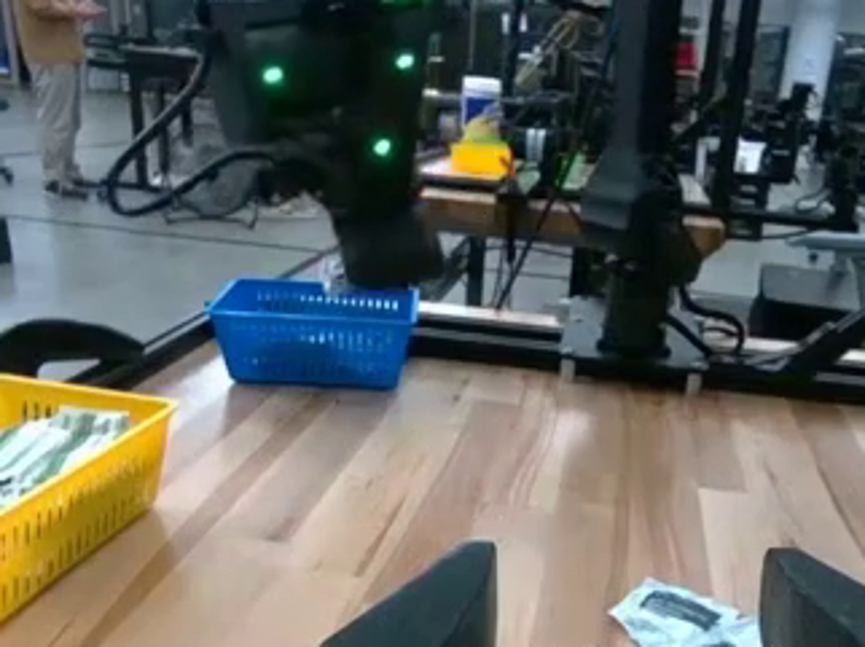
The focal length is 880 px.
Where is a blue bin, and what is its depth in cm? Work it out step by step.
Position in the image: (310, 336)
Edge pixels: (215, 329), (408, 337)
Apparent size = √((408 − 215)² + (337 − 329)²) = 193 px
Actual size ≈ 14.3 cm
Depth = focal length × actual size ÷ apparent size = 880 × 14.3 ÷ 193 = 65.2 cm
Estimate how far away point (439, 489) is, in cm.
53.6
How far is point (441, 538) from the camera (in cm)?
48.3
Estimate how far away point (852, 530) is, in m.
0.534
